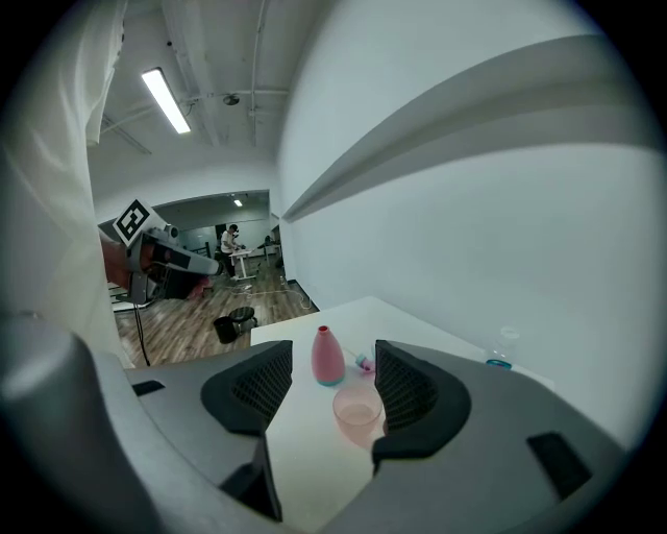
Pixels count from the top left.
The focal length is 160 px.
Operator: For this image, determine the depth of the spot at x=294, y=219.
Robot: Close to 2.70 m.
Operator: Distance of the spot at x=240, y=258 from the lens?
Robot: Roughly 4.01 m.
Operator: What's the depth to the spot at x=424, y=294?
Robot: I'd estimate 0.54 m.
Operator: Compute the depth of the spot at x=391, y=250 in camera coordinates.
Robot: Roughly 0.69 m from the viewpoint.
